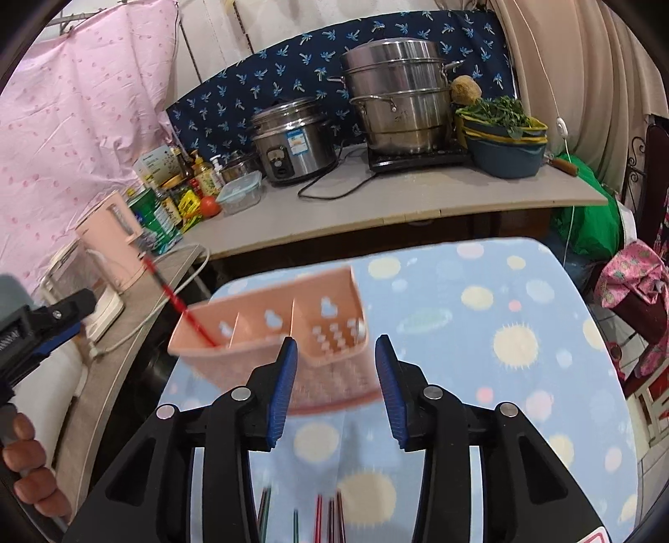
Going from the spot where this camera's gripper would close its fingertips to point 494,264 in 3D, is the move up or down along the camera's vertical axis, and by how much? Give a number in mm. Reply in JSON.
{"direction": "up", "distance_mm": 62}

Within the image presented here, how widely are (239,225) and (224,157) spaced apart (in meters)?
0.626

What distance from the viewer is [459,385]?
0.806ft

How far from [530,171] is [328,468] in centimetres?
72.7

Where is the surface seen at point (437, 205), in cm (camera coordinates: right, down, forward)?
(20.3, -15.2, 48.0)

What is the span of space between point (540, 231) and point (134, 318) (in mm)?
1068

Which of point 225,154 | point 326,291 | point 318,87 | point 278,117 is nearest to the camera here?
point 326,291

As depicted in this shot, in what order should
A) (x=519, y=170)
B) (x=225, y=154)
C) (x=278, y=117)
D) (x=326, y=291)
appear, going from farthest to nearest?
1. (x=225, y=154)
2. (x=278, y=117)
3. (x=519, y=170)
4. (x=326, y=291)

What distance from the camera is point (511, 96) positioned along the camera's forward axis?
22.97 inches

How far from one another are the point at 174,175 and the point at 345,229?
93.2 centimetres

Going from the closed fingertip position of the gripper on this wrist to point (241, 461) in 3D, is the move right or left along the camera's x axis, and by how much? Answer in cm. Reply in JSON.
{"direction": "left", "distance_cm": 2.5}

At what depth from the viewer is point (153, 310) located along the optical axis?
429mm

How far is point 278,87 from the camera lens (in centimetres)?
78.2

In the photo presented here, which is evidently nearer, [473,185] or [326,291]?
[326,291]

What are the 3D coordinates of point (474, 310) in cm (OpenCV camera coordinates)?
(18.7, 4.0, 31.4)

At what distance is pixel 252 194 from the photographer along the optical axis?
2.373 feet

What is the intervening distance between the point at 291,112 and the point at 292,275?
514mm

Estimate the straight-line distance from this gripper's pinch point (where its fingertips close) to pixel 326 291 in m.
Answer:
0.111

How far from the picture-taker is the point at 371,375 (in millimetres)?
239

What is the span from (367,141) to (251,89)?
22.45 inches

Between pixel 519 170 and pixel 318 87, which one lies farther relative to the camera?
pixel 318 87

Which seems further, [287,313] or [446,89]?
[446,89]

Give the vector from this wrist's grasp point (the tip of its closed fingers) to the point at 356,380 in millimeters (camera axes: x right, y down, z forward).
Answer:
(19, 60, 108)

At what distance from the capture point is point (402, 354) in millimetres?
301

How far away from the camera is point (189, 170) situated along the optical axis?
2.889 feet

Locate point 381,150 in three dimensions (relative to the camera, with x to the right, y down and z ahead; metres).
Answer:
(0.125, -0.360, 0.647)

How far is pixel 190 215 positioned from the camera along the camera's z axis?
0.797 metres
